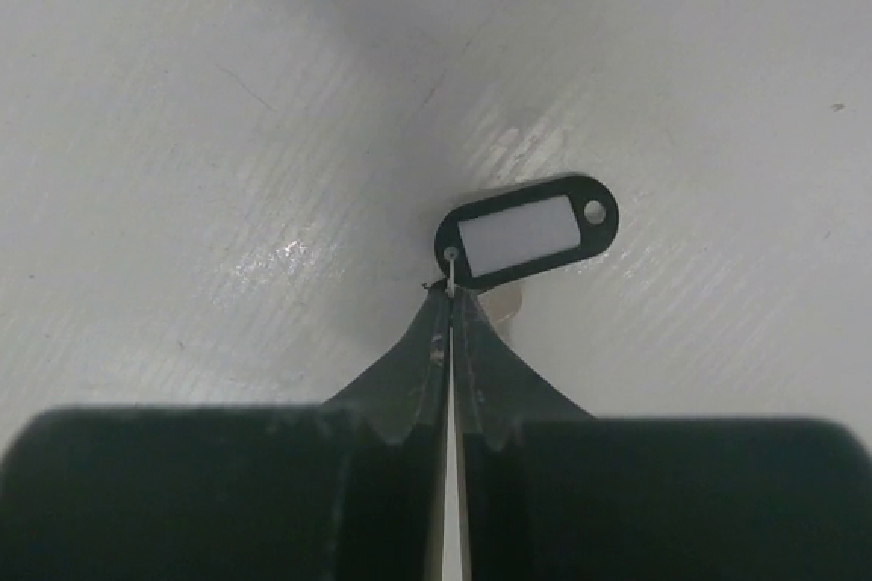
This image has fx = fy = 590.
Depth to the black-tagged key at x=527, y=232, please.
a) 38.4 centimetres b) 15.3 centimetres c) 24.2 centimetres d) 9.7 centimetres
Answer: b
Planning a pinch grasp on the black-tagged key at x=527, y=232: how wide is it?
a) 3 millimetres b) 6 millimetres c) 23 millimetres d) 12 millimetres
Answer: c
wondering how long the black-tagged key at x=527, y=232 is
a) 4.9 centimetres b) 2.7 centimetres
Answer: a
